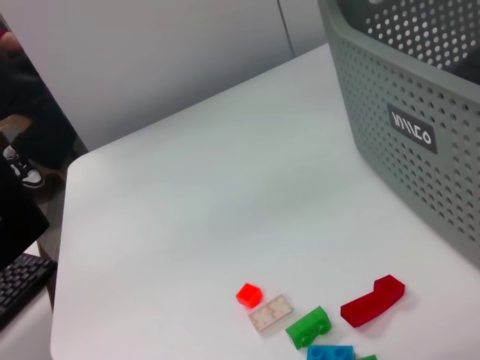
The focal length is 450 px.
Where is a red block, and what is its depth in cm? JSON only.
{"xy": [364, 309], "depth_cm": 32.9}
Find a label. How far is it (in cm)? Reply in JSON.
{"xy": [418, 131], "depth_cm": 30.7}
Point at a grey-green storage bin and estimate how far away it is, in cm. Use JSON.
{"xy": [414, 112], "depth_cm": 30.1}
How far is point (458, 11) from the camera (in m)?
0.47
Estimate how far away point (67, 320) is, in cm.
43.8
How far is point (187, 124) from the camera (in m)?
0.69
